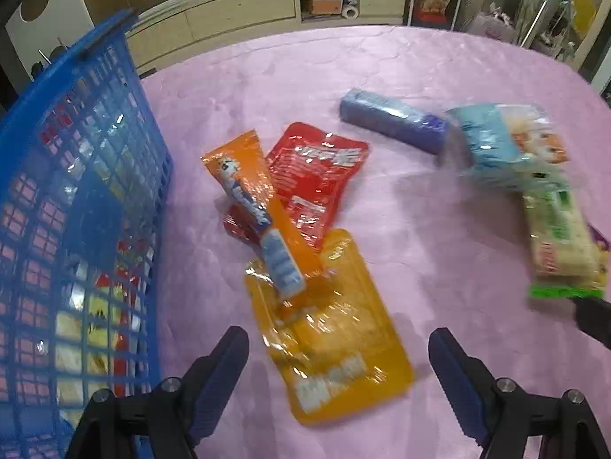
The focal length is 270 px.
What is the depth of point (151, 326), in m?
0.12
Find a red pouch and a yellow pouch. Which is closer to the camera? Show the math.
Red pouch: pixel (311, 163), depth ≈ 15.5 cm
Yellow pouch: pixel (338, 357), depth ≈ 11.6 cm
Compare the depths: 11.6 < 15.5
Closer to the camera: yellow pouch
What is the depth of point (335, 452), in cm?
10.2
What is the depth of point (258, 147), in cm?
14.0
